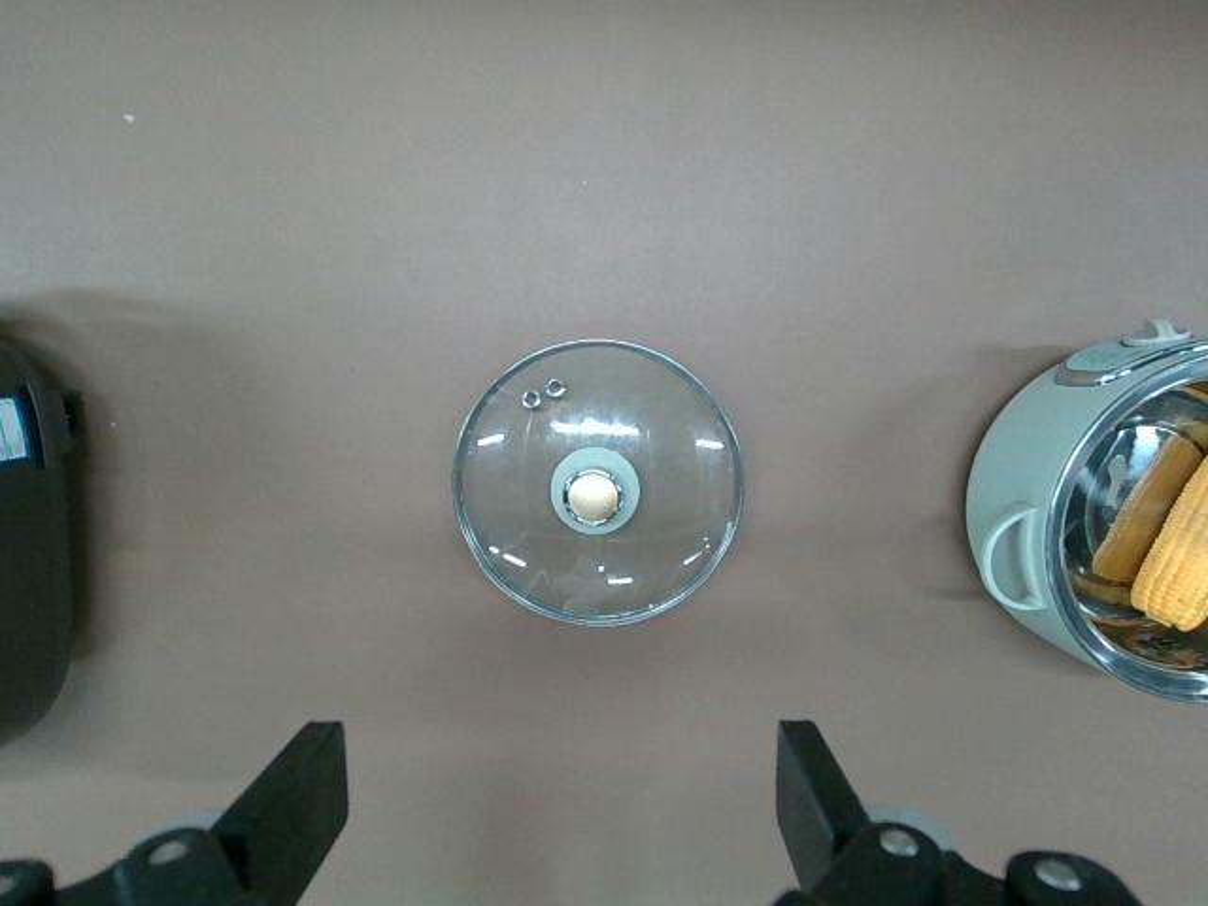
Determine whether the lid located at (597, 472) is narrower than 50 cm. -> yes
Find the distance between the yellow corn located at (1173, 580) and the lid located at (597, 472). -> The estimated distance from the lid located at (597, 472) to the yellow corn located at (1173, 580) is 41 cm.
What's the distance to the yellow corn located at (1173, 580) from the camera position? -> The camera sees the yellow corn located at (1173, 580) at a depth of 51 cm.
